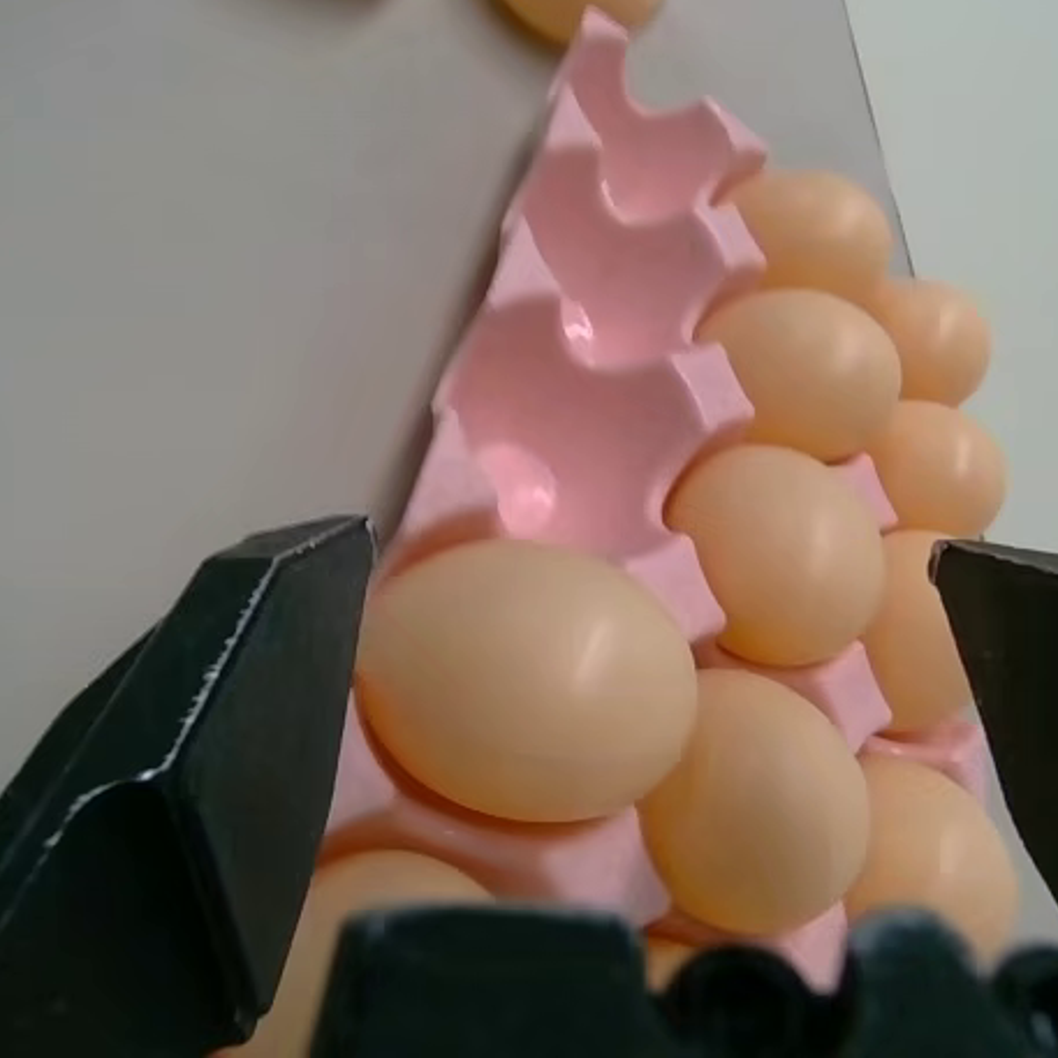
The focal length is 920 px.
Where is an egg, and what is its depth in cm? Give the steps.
Location: (524, 679)
Endpoints: (493, 816), (560, 549)
Span in pixels = √((560 − 493)² + (816 − 549)²) = 275 px
Real span ≈ 3.7 cm
Depth = focal length × real span ÷ span in pixels = 920 × 3.7 ÷ 275 = 12.4 cm
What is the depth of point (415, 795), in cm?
12.2
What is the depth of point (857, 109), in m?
0.344
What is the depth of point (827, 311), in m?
0.191
